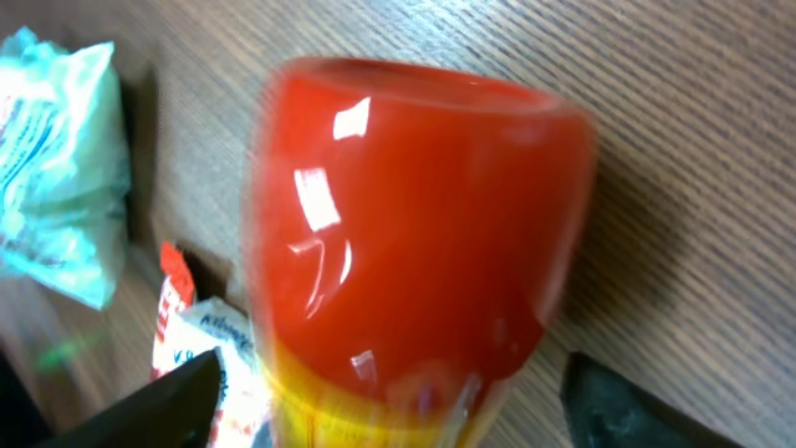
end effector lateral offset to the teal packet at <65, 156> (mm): left 136
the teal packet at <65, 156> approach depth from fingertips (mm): 88
